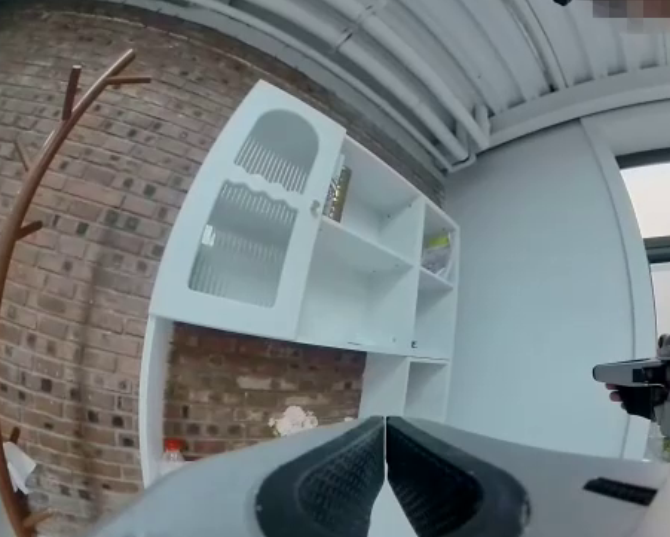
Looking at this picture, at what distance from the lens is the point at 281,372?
76.9 centimetres

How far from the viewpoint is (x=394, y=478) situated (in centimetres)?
7.6

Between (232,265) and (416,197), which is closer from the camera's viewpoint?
(232,265)

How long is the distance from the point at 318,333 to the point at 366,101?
4.623 ft

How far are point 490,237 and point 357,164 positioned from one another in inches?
36.97

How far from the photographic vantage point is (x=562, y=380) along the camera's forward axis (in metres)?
0.581

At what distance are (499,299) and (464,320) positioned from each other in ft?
0.793

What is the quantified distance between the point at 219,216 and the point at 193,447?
2.342ft

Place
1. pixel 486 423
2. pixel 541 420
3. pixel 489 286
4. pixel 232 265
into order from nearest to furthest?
pixel 232 265
pixel 541 420
pixel 486 423
pixel 489 286

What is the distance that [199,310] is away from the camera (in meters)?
0.412

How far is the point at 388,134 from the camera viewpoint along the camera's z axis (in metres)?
1.365

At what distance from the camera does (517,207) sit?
1060 millimetres

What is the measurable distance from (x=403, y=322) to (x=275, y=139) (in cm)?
67.5

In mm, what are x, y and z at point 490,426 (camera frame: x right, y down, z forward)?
(753, 773, 760)

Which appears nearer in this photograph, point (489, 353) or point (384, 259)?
point (384, 259)

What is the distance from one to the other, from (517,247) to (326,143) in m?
1.102

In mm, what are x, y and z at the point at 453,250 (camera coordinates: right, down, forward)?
(544, -98, 952)

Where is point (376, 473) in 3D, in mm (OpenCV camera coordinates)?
(16, 97, 79)

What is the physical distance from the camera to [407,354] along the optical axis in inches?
26.60

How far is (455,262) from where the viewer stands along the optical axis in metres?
0.941

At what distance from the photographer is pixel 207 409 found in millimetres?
617

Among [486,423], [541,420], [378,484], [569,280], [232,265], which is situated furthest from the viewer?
[486,423]

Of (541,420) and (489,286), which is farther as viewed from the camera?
(489,286)
